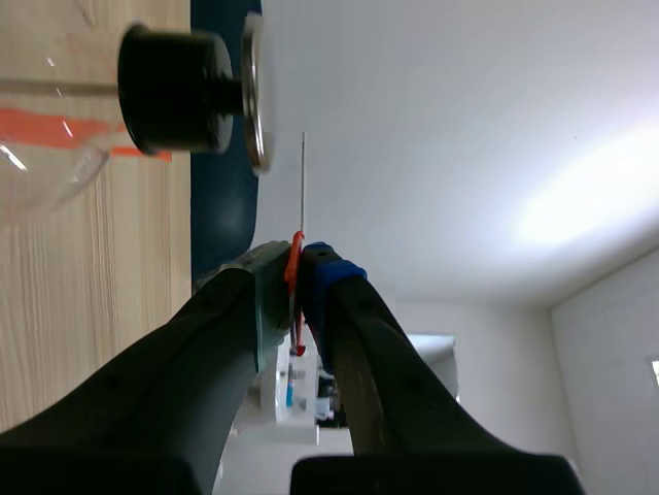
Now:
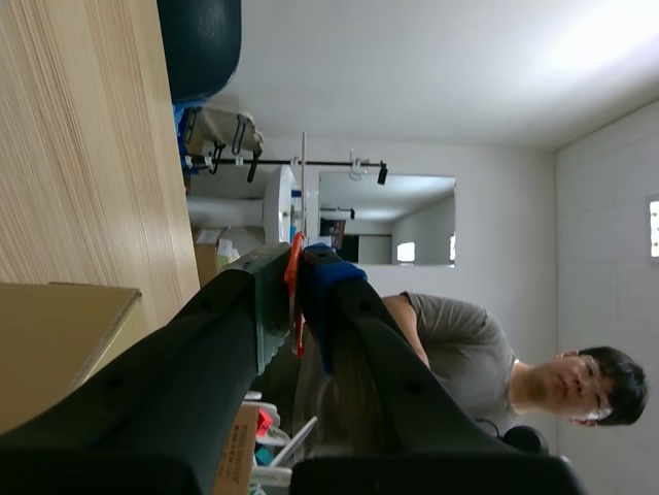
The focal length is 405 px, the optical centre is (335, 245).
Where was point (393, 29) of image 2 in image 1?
[386, 205]
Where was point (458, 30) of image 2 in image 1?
[443, 206]
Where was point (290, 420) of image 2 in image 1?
out of view
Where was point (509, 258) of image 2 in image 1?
[519, 422]
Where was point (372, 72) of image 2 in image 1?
[368, 240]
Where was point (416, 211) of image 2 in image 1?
hidden
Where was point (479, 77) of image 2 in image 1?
[466, 244]
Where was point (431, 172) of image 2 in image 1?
[430, 330]
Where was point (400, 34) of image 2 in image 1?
[392, 209]
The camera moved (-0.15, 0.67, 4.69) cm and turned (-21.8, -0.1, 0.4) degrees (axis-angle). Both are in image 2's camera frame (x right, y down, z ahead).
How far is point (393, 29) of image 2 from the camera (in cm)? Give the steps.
Same point in image 1: (386, 205)
Lens distortion: small
With the camera's turn undone = (386, 205) rotated by (21.8, 0.1, -0.4) degrees = (392, 34)
Disparity in y = 34 - 29 = 5 px, too small to triangulate
Estimated depth ≈ 151.2 cm
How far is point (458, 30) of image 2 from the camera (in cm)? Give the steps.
Same point in image 1: (443, 206)
Lens distortion: small
With the camera's turn undone = (443, 206) rotated by (21.8, 0.1, -0.4) degrees = (456, 35)
Disparity in y = 35 - 30 = 5 px, too small to triangulate
Estimated depth ≈ 150.3 cm
